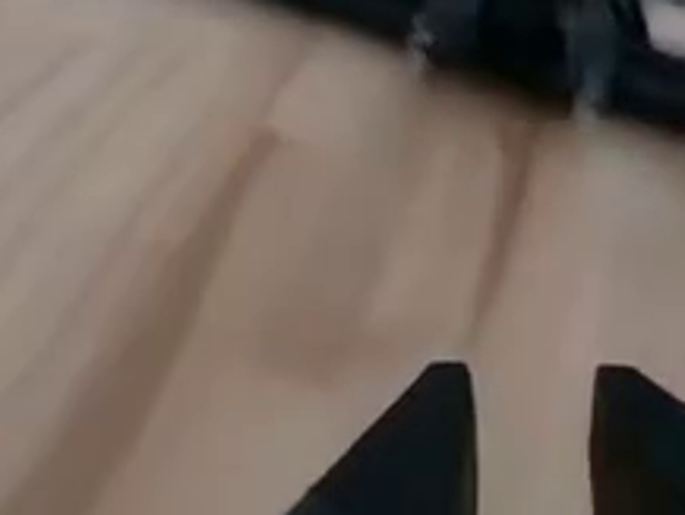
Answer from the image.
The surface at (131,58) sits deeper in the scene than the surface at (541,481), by 0.170 metres.
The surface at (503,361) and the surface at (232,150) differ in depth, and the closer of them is the surface at (503,361).
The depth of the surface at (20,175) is 0.511 metres.
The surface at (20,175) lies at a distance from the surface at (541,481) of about 0.286 metres.
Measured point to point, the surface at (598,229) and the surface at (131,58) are 0.278 metres apart.
